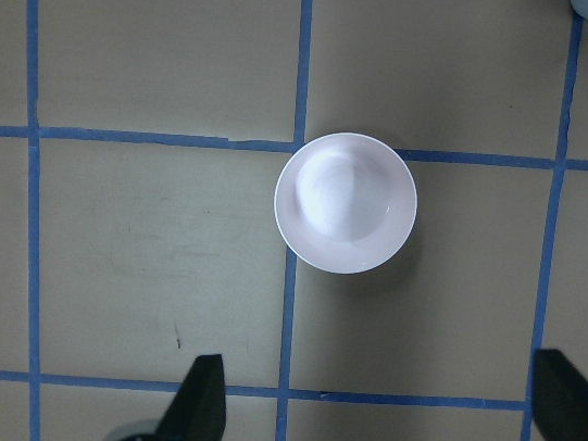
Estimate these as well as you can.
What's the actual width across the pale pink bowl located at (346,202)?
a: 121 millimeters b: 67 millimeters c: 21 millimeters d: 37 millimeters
a
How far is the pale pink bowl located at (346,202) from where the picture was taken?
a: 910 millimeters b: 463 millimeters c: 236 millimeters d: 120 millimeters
b
